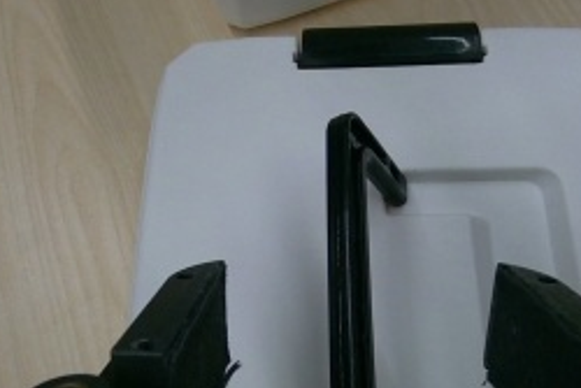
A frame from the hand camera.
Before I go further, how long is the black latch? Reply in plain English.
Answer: Looks like 6.8 cm.
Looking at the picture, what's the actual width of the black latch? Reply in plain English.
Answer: Maybe 1.5 cm.
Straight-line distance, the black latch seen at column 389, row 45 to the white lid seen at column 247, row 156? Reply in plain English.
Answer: That's roughly 6.8 cm.
